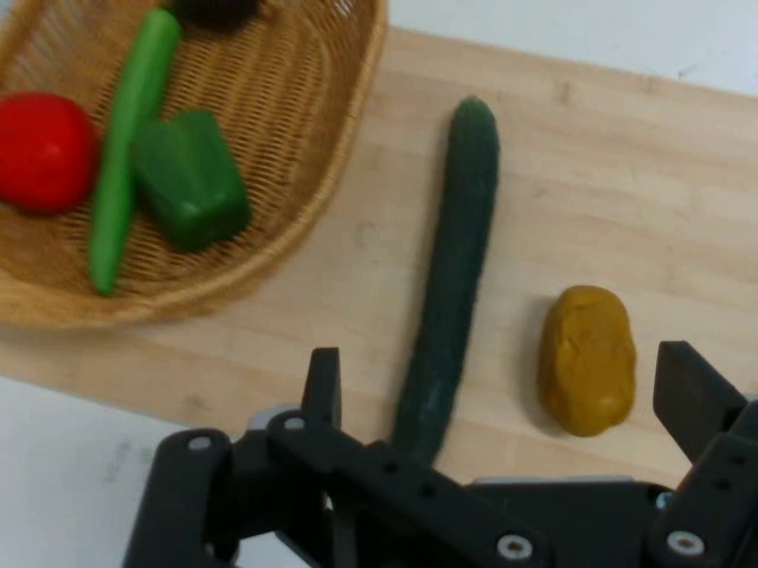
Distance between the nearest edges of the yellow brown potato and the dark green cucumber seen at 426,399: 4.4 cm
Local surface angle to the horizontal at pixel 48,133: 23 degrees
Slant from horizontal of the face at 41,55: 68 degrees
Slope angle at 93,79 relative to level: 18 degrees
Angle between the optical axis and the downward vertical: 26 degrees
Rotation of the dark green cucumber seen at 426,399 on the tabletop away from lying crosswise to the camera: 79 degrees
